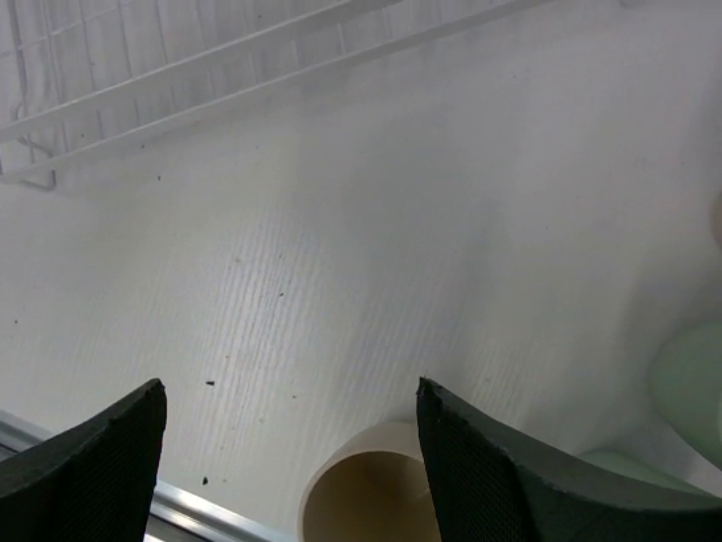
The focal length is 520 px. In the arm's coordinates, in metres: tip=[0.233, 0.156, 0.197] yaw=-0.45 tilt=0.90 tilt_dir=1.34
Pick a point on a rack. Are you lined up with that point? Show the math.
Rack: at (78, 80)
Going straight down, the gripper lands at: (370, 353)
Offset right in the picture ~ -0.211 m
Offset up in the picture ~ 0.199 m
Picture right, in the arm's axes = (cos(yaw), sin(yaw)) = (cos(-0.45), sin(-0.45)) = (0.900, -0.435)
Picture up, in the arm's axes = (-sin(yaw), cos(yaw)) = (0.435, 0.900)
Move = offset right * picture right + offset up * picture up = -0.211 * (0.900, -0.435) + 0.199 * (0.435, 0.900) = (-0.103, 0.271) m
Target = tip + move = (0.233, 0.156) + (-0.103, 0.271) = (0.130, 0.427) m
Distance to move = sqrt((-0.103)**2 + 0.271**2) = 0.290 m
Lined up (within 0.02 m)? 0.290 >= 0.02, so no
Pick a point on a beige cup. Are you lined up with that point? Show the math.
Beige cup: at (367, 520)
Going straight down, the gripper lands at: (370, 353)
Offset right in the picture ~ 0.003 m
Offset up in the picture ~ -0.091 m
Picture right, in the arm's axes = (cos(yaw), sin(yaw)) = (cos(-0.45), sin(-0.45)) = (0.900, -0.435)
Picture up, in the arm's axes = (-sin(yaw), cos(yaw)) = (0.435, 0.900)
Move = offset right * picture right + offset up * picture up = 0.003 * (0.900, -0.435) + (-0.091) * (0.435, 0.900) = (-0.037, -0.083) m
Target = tip + move = (0.233, 0.156) + (-0.037, -0.083) = (0.196, 0.073) m
Distance to move = sqrt((-0.037)**2 + (-0.083)**2) = 0.091 m
Lined up (within 0.02 m)? 0.091 >= 0.02, so no
